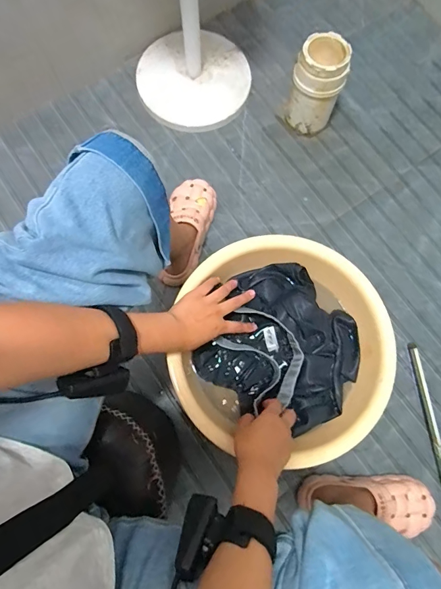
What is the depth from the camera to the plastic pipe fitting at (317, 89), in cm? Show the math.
Edge pixels: (335, 33), (299, 132)
True size across the line of sight: about 23.9 cm
Size in the image = sqrt((335 - 299)^2 + (132 - 33)^2) = 105 px
Focal length: about 370 px
Depth = focal length * true size / size in the image = 370 * 23.9 / 105 = 84.2 cm
